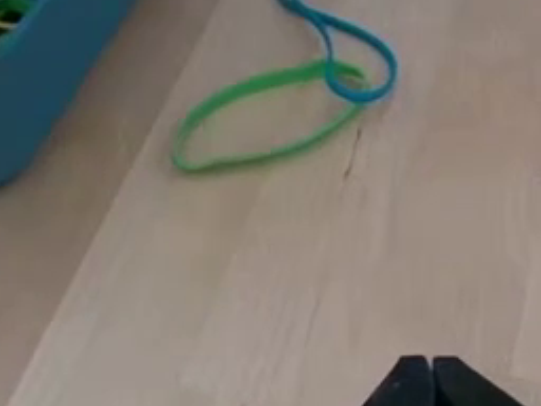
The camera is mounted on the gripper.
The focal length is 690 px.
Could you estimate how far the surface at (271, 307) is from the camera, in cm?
21.1

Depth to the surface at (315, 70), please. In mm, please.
264

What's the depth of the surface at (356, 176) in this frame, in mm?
235

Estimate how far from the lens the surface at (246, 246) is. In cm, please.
22.5

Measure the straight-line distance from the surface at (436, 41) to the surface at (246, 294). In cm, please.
12.7

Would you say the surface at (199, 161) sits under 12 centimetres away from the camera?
No

